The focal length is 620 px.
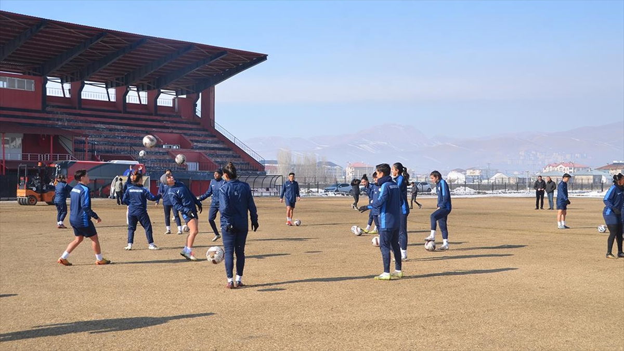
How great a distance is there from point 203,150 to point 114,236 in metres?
46.6

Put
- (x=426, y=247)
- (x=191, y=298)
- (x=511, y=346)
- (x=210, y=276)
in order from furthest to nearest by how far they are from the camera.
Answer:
(x=426, y=247)
(x=210, y=276)
(x=191, y=298)
(x=511, y=346)

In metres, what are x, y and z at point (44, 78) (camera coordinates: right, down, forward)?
(-25.64, -9.32, 59.31)

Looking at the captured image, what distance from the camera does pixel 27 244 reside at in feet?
54.9

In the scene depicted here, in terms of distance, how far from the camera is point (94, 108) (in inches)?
2552

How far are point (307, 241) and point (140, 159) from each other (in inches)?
1660

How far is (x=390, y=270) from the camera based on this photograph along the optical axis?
39.7 feet

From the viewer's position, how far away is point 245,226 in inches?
399

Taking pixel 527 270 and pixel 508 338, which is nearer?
pixel 508 338

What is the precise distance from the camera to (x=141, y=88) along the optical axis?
69.2 meters

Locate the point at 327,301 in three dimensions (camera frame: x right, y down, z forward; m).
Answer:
(0.23, 1.88, 9.24)

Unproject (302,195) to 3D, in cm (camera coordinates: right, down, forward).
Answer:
(-99, 216, 6756)

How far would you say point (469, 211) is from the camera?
34625mm

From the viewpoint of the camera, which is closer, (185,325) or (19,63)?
(185,325)

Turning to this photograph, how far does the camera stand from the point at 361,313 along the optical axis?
846cm

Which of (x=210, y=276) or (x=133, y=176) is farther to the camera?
(x=133, y=176)

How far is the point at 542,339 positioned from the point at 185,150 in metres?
57.7

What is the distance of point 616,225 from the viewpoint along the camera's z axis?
13961 millimetres

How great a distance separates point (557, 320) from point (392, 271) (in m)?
4.10

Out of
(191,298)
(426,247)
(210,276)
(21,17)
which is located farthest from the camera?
(21,17)

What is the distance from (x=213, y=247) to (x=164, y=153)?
5048 cm

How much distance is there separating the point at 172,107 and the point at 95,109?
31.7 ft

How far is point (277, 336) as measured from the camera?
732 cm
